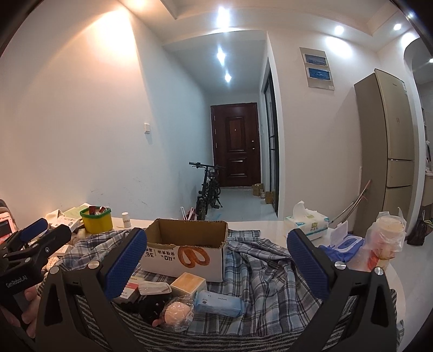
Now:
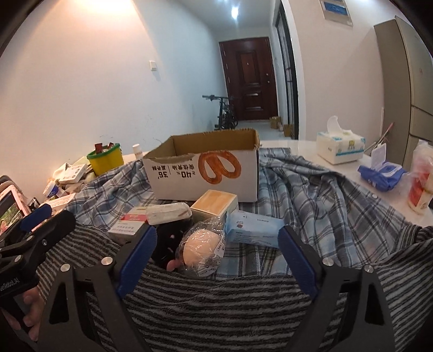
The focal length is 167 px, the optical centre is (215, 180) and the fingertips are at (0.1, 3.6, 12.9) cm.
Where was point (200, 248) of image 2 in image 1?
[176, 314]
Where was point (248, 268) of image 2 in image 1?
[210, 329]
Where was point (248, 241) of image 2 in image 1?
[211, 312]
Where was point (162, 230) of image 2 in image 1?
[150, 299]
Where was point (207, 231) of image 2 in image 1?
[181, 304]
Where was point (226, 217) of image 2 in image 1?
[195, 295]
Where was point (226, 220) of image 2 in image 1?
[195, 297]
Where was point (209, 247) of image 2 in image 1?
[182, 314]
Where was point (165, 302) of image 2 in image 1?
[151, 345]
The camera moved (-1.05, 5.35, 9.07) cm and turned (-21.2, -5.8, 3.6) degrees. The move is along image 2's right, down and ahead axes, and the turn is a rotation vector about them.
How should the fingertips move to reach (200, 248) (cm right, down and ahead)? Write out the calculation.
Match in image 1: (176, 314)
Lens distortion: too large to triangulate
Estimated depth: about 16.5 cm
Right of the camera: about -1.6 cm
Down from the camera: about 7.1 cm
Offset = (right, down, depth) - fingertips = (-1.6, 7.1, 16.5) - (0.1, 3.6, 12.9) = (-1.7, 3.5, 3.6) cm
Between the fingers? no
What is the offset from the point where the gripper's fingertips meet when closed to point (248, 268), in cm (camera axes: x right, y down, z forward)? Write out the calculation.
Match in image 1: (210, 329)
Lens distortion: too large to triangulate
Estimated depth: about 17.4 cm
Right of the camera: about 3.8 cm
Down from the camera: about 10.3 cm
Offset = (right, down, depth) - fingertips = (3.8, 10.3, 17.4) - (0.1, 3.6, 12.9) = (3.7, 6.7, 4.5) cm
Between the fingers? no
